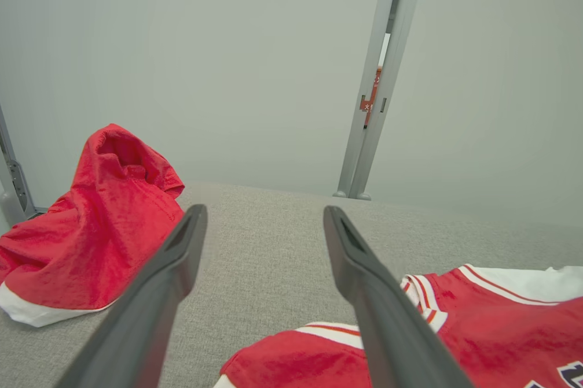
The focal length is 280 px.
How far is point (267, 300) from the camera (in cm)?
26.1
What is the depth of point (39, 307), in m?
0.218
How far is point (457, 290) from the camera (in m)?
0.276
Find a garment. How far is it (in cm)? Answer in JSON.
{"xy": [69, 256], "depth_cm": 22.5}
